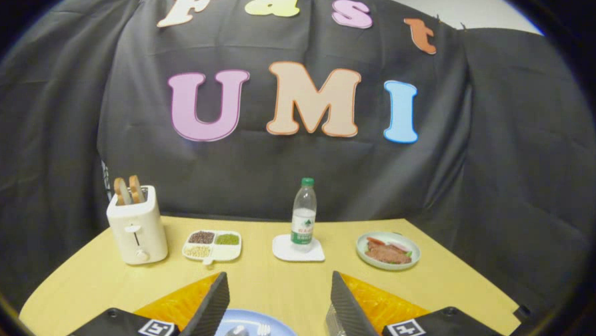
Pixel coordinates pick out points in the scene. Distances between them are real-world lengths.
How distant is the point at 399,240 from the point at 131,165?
3.432ft

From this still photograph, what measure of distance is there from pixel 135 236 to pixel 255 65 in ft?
2.437

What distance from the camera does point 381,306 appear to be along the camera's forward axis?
86 millimetres

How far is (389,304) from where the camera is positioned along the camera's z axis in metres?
0.086

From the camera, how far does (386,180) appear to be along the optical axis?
2.793ft

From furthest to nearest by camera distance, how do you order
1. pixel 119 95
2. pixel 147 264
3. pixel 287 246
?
pixel 119 95
pixel 287 246
pixel 147 264

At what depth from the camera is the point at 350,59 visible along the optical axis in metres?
0.780

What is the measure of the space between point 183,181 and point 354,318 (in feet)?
2.695

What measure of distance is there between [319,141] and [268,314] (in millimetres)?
659

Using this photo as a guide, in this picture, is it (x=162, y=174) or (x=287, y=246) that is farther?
(x=162, y=174)

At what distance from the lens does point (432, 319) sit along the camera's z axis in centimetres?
5.7

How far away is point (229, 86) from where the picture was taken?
2.380ft

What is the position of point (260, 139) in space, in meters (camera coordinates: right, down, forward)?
(-0.134, -0.120, 0.774)

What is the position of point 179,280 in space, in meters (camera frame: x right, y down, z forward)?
(-0.263, 0.277, 0.368)

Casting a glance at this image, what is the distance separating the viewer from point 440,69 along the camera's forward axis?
0.840m

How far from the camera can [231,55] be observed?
70.8 cm

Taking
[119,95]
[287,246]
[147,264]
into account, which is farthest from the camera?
[119,95]

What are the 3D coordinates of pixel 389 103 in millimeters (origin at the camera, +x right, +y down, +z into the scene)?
(379, -318, 824)

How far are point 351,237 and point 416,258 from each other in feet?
0.761

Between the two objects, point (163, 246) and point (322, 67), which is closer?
point (163, 246)

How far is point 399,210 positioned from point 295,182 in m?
0.480

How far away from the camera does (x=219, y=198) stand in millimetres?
784
